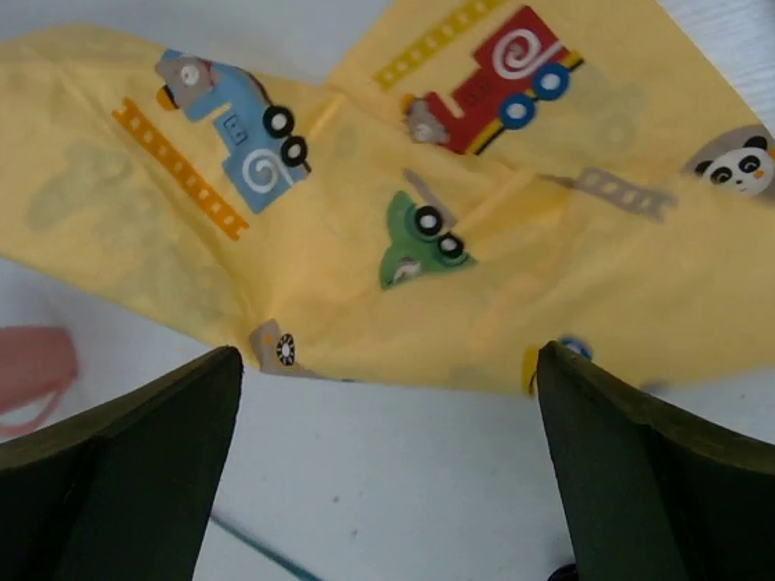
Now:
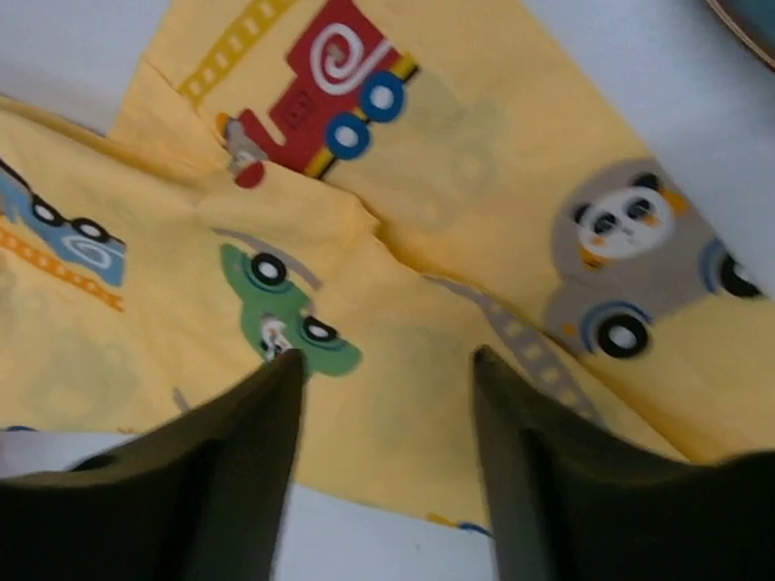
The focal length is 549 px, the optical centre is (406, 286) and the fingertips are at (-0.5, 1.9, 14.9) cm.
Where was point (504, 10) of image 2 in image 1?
[656, 22]
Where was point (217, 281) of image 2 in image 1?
[374, 220]
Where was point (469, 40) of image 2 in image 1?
[626, 43]
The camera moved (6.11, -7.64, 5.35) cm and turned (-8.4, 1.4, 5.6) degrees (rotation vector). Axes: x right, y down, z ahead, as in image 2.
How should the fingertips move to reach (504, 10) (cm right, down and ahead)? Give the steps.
Match in image 1: (656, 22)
Lens distortion: small
Without the rotation = (656, 22) rotated by (8.4, -1.4, -5.6) degrees = (629, -107)
Shift in x = 629 - 504 = 125 px
Pixels from centre = 629 - 406 = 223 px
Depth = (focal length × move right - pixels from centre × move ahead) / shift = (549 × 6.11 - 223 × 5.35) / 125 = (3354.39 - 1193.05) / 125 = 2161.34 / 125 = 17.3 cm
Right of the camera = (x - centre x) × depth / focal length = (504 - 406) × 17.3 / 549 = 3.1 cm
Down from the camera = (y - centre y) × depth / focal length = (10 - 286) × 17.3 / 549 = -8.7 cm
Offset = (right, down, depth) - fingertips = (3.1, -8.7, 17.3) - (-0.5, 1.9, 14.9) = (3.6, -10.6, 2.4) cm
Between the fingers? no
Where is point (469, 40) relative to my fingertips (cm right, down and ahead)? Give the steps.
Match in image 1: (626, 43)
Lens distortion: small
Without the rotation = (626, 43) rotated by (8.4, -1.4, -5.6) degrees = (598, -80)
Shift in x = 598 - 469 = 129 px
Pixels from centre = 598 - 406 = 192 px
Depth = (focal length × move right - pixels from centre × move ahead) / shift = (549 × 6.11 - 192 × 5.35) / 129 = (3354.39 - 1027.2) / 129 = 2327.19 / 129 = 18.0 cm
Right of the camera = (x - centre x) × depth / focal length = (469 - 406) × 18.0 / 549 = 2.1 cm
Down from the camera = (y - centre y) × depth / focal length = (40 - 286) × 18.0 / 549 = -8.1 cm
Offset = (right, down, depth) - fingertips = (2.1, -8.1, 18.0) - (-0.5, 1.9, 14.9) = (2.6, -10.0, 3.1) cm
Between the fingers? no
